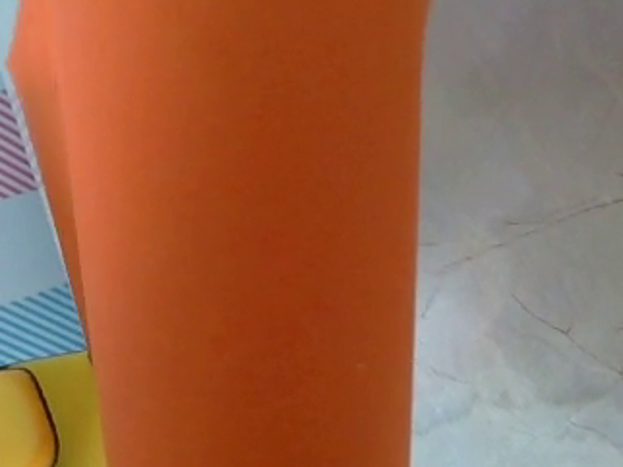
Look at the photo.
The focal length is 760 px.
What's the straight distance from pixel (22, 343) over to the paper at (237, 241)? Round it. Somewhere around 65 cm.
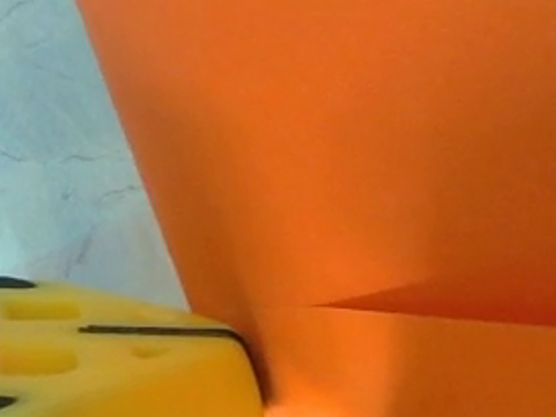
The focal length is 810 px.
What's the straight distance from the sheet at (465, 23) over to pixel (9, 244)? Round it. Somewhere around 12 cm.
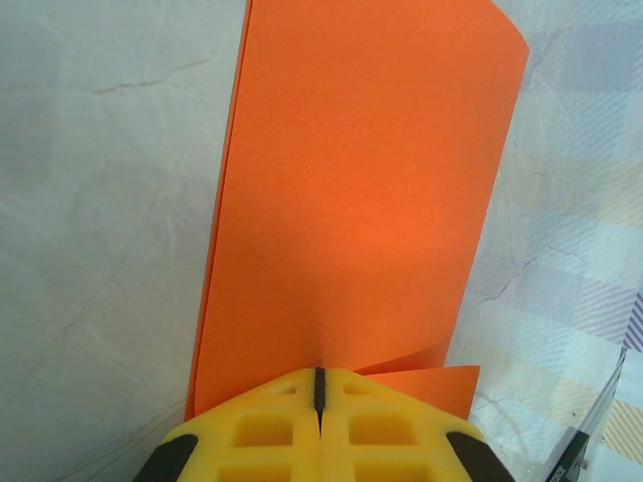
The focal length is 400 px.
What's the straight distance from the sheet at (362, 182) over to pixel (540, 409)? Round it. Somewhere around 27 cm.
